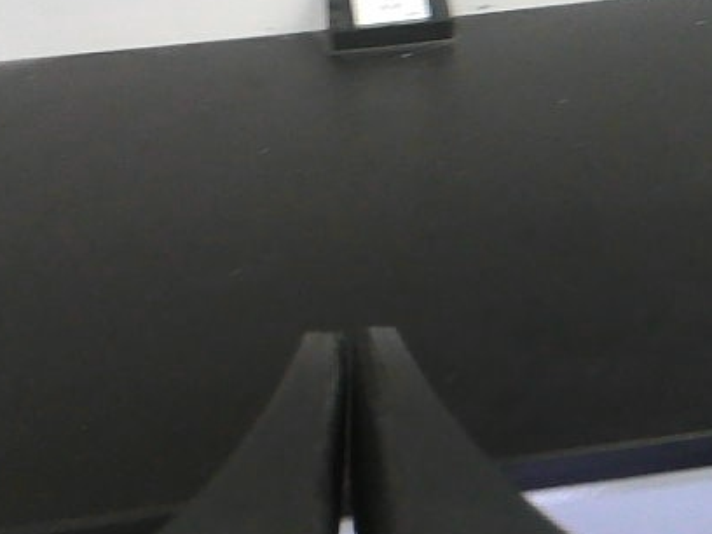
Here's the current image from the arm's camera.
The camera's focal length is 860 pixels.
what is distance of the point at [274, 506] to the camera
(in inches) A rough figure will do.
3 inches

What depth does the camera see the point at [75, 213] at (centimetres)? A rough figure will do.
69 centimetres

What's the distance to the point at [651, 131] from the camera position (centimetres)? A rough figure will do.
74 centimetres

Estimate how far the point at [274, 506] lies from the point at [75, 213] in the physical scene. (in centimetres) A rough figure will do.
66 centimetres

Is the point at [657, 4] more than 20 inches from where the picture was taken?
yes

